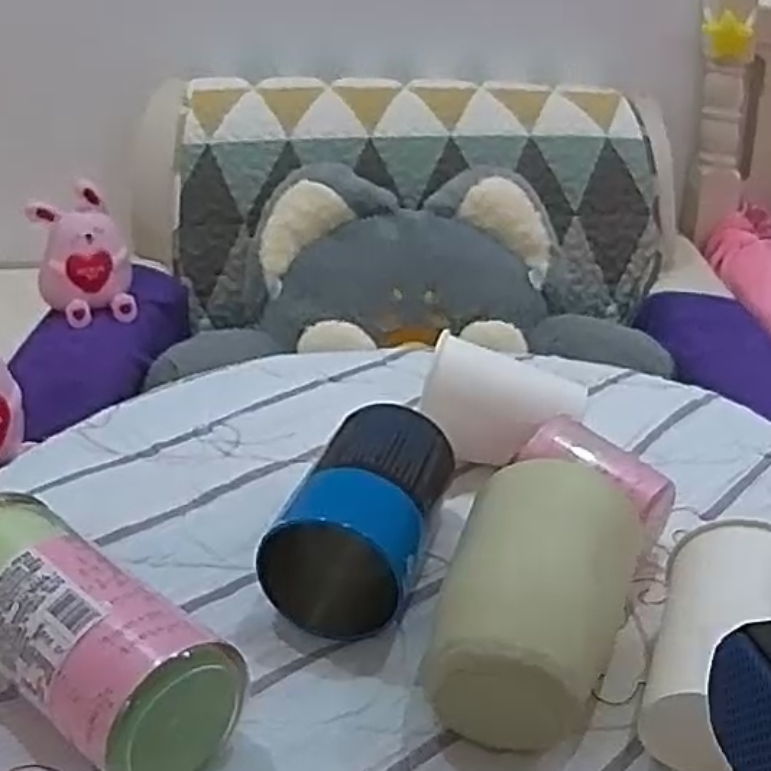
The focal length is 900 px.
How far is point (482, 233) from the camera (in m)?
1.078
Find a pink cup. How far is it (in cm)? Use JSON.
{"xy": [559, 436], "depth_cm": 40.9}
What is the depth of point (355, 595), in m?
0.365
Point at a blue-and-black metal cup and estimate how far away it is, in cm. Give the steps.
Location: (342, 547)
Edges: (303, 482), (418, 561)
Apparent span = √((418 − 303)² + (561 − 482)²) = 140 px
Actual span ≈ 5.9 cm
Depth = focal length × actual span / apparent span = 900 × 5.9 / 140 = 37.9 cm
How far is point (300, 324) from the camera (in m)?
1.061
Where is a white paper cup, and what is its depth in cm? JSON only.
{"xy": [735, 573], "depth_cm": 31.6}
